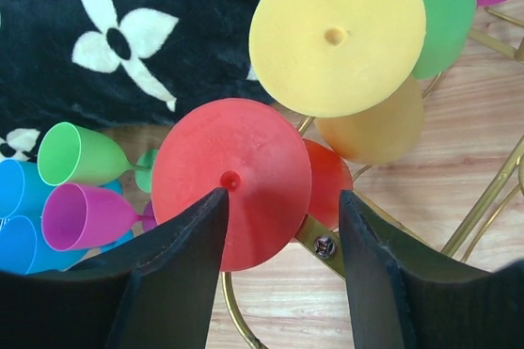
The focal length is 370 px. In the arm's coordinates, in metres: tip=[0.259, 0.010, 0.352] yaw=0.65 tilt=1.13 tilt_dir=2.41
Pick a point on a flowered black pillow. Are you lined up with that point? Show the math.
Flowered black pillow: pixel (124, 22)
Spot straight below the gripper: (283, 199)
Offset right in the picture ≈ -0.242 m
Offset up in the picture ≈ 0.208 m
Picture right, in the arm's axes = (cos(yaw), sin(yaw)) = (cos(0.65), sin(0.65)) = (0.796, 0.605)
Picture up, in the arm's axes = (-sin(yaw), cos(yaw)) = (-0.605, 0.796)
Move = offset right × picture right + offset up × picture up = -0.242 × (0.796, 0.605) + 0.208 × (-0.605, 0.796) = (-0.318, 0.019) m
Target = tip + move = (0.259, 0.010) + (-0.318, 0.019) = (-0.059, 0.029) m
Length of the move = √((-0.318)² + 0.019²) = 0.319 m
Lined up (within 0.02 m)? 0.319 ≥ 0.02, so no
